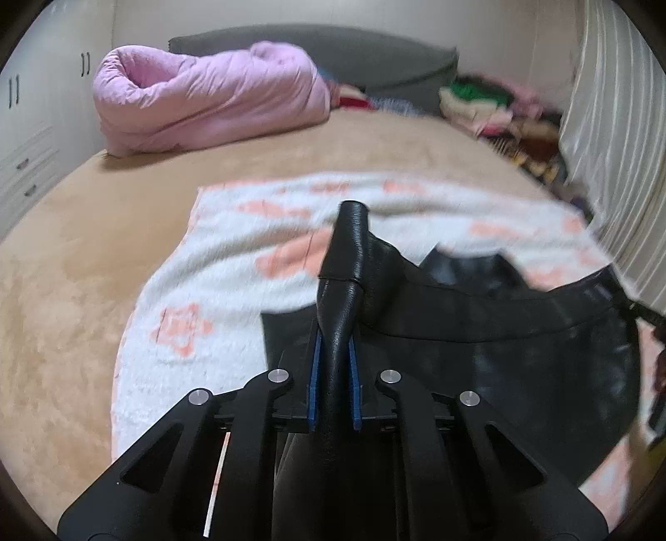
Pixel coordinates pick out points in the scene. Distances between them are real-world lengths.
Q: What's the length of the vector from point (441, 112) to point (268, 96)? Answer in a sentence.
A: Point (268, 96) lies at a distance from point (441, 112) of about 150.6 centimeters.
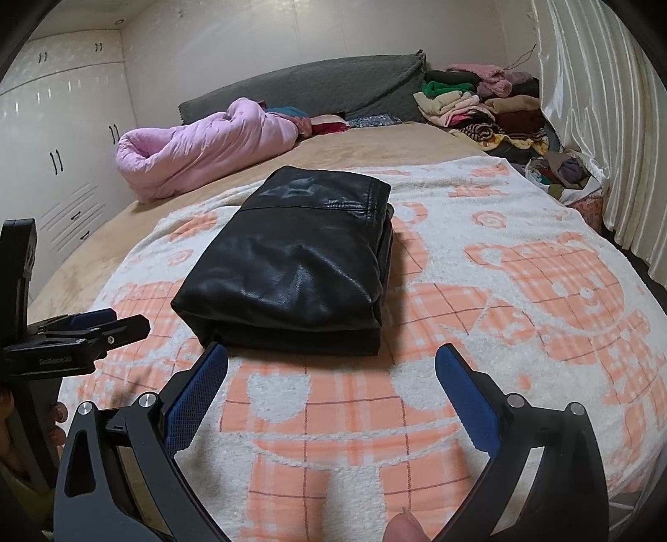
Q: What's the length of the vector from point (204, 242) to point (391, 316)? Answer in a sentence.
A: Point (391, 316) lies at a distance from point (204, 242) of about 40.7 centimeters.
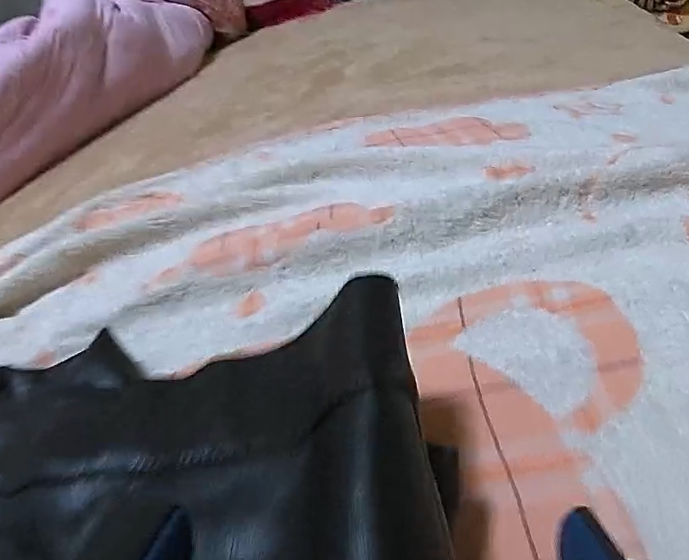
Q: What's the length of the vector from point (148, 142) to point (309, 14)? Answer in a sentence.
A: Point (309, 14) lies at a distance from point (148, 142) of about 83.5 centimeters.
